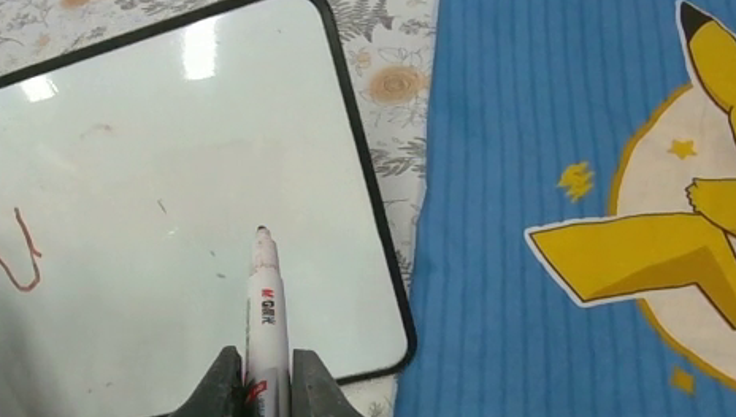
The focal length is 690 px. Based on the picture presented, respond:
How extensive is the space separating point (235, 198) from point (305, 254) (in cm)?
4.5

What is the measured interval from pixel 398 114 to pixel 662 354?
246 mm

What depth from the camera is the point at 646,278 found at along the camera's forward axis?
1.331 ft

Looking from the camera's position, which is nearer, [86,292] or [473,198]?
[86,292]

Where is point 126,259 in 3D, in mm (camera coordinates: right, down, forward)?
(-129, 26, 351)

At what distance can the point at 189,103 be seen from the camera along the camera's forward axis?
325 millimetres

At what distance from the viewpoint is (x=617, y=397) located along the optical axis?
1.197 ft

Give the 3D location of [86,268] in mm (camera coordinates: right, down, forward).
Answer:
(-151, 32, 351)

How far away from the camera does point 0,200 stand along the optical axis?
33.9 cm

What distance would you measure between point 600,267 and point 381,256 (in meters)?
0.14

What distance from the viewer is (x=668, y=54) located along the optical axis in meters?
0.48

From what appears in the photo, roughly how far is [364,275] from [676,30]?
28.6cm

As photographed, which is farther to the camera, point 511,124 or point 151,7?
point 151,7

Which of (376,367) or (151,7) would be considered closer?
(376,367)

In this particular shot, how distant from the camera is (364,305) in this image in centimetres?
35.9

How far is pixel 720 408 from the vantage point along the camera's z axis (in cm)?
34.9

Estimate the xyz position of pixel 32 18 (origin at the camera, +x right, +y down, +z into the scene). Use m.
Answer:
(-0.356, -0.203, 0.709)

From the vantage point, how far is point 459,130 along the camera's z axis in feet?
1.61

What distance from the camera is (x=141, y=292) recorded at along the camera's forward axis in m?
0.36

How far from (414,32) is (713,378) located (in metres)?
0.34

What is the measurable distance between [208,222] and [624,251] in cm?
24.0

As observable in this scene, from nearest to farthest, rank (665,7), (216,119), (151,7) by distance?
1. (216,119)
2. (665,7)
3. (151,7)

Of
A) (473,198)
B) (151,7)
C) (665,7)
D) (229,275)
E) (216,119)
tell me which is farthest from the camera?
(151,7)
